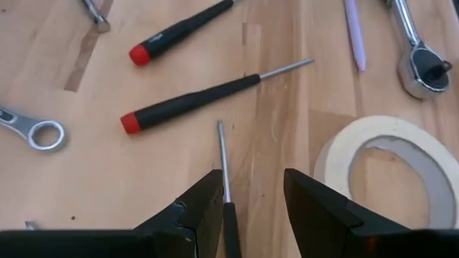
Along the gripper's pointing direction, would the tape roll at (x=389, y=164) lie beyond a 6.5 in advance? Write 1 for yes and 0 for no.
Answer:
0
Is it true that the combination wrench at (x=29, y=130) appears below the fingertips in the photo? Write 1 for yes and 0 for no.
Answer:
0
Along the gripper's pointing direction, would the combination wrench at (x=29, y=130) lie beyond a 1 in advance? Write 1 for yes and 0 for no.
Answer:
1
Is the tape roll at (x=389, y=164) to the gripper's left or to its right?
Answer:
right
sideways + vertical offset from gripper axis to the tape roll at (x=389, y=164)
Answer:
4.5 in right / 1.1 in down
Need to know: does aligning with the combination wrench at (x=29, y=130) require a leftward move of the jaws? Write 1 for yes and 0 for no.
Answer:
1
